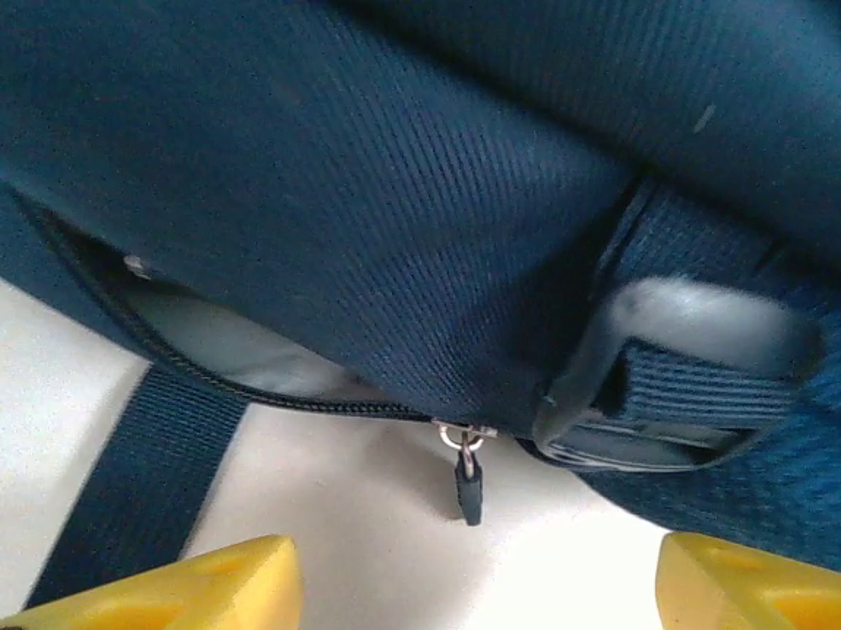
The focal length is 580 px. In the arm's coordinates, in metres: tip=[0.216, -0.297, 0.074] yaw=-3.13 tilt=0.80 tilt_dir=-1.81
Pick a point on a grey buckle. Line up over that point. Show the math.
Grey buckle: at (702, 315)
Where the gripper would land: (428, 549)
Error right in the image ~ 0.018 m
Error up in the image ~ 0.030 m
Image right, in the arm's axes = (cos(yaw), sin(yaw)) = (cos(-3.13), sin(-3.13)) = (-1.000, -0.012)
Image up, in the arm's axes = (-sin(yaw), cos(yaw)) = (0.012, -1.000)
Move = error right * image right + error up * image up = 0.018 * (-1.000, -0.012) + 0.030 * (0.012, -1.000) = (-0.018, -0.030) m
New position = tip + move = (0.216, -0.297) + (-0.018, -0.030) = (0.198, -0.327) m
Length of the move = sqrt((-0.018)**2 + (-0.030)**2) = 0.035 m
Lined up before moving (within 0.02 m)? 0.035 >= 0.02, so no
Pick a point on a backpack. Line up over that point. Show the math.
Backpack: at (366, 176)
Where the gripper would land: (428, 549)
Error right in the image ~ -0.023 m
Error up in the image ~ 0.042 m
Image right, in the arm's axes = (cos(yaw), sin(yaw)) = (cos(-3.13), sin(-3.13)) = (-1.000, -0.012)
Image up, in the arm's axes = (-sin(yaw), cos(yaw)) = (0.012, -1.000)
Move = error right * image right + error up * image up = -0.023 * (-1.000, -0.012) + 0.042 * (0.012, -1.000) = (0.024, -0.042) m
New position = tip + move = (0.216, -0.297) + (0.024, -0.042) = (0.240, -0.339) m
Length of the move = sqrt(0.024**2 + (-0.042)**2) = 0.048 m
Lined up before moving (within 0.02 m)? 0.048 >= 0.02, so no
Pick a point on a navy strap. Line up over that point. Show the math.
Navy strap: at (139, 468)
Where the gripper would land: (428, 549)
Error right in the image ~ -0.067 m
Error up in the image ~ 0.018 m
Image right, in the arm's axes = (cos(yaw), sin(yaw)) = (cos(-3.13), sin(-3.13)) = (-1.000, -0.012)
Image up, in the arm's axes = (-sin(yaw), cos(yaw)) = (0.012, -1.000)
Move = error right * image right + error up * image up = -0.067 * (-1.000, -0.012) + 0.018 * (0.012, -1.000) = (0.067, -0.017) m
New position = tip + move = (0.216, -0.297) + (0.067, -0.017) = (0.283, -0.314) m
Length of the move = sqrt(0.067**2 + (-0.017)**2) = 0.069 m
Lined up before moving (within 0.02 m)? 0.069 >= 0.02, so no
